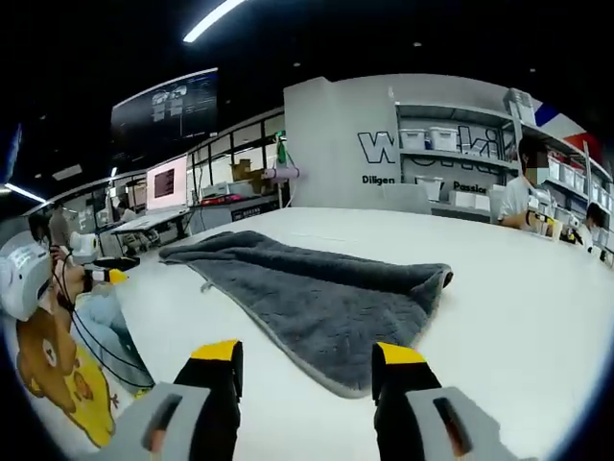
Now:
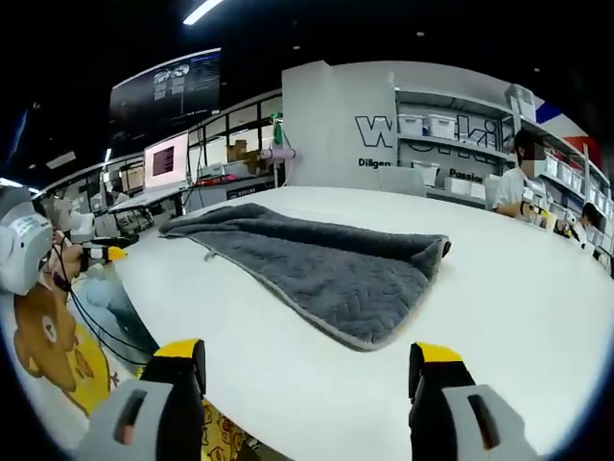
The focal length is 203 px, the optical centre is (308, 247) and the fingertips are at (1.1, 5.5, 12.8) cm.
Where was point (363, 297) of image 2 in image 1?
[354, 339]
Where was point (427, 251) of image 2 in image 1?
[427, 283]
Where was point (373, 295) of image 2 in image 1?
[365, 336]
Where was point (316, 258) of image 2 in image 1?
[310, 293]
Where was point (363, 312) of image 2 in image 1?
[352, 356]
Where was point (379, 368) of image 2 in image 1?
[364, 414]
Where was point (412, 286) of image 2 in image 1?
[408, 324]
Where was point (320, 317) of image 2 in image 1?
[308, 362]
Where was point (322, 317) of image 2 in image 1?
[310, 362]
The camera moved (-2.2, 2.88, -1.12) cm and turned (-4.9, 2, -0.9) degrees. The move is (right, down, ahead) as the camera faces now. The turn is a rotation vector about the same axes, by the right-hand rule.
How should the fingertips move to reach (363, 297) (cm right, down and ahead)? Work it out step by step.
In image 1: (354, 339)
Lens distortion: too large to triangulate
Depth by eye ≈ 24.0 cm
Right of the camera ≈ 6.7 cm
Down from the camera ≈ 6.1 cm
From the fingertips = (right, down, depth) - fingertips = (6.7, 6.1, 24.0) - (1.1, 5.5, 12.8) = (5.6, 0.6, 11.2) cm
If I closed now, would that point be between the fingertips? no
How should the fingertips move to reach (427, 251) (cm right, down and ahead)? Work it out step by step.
In image 1: (427, 283)
Lens distortion: too large to triangulate
Depth by eye ≈ 28.9 cm
Right of the camera ≈ 19.2 cm
Down from the camera ≈ 0.5 cm
From the fingertips = (right, down, depth) - fingertips = (19.2, 0.5, 28.9) - (1.1, 5.5, 12.8) = (18.1, -5.0, 16.1) cm
If I closed now, would that point be between the fingertips? no
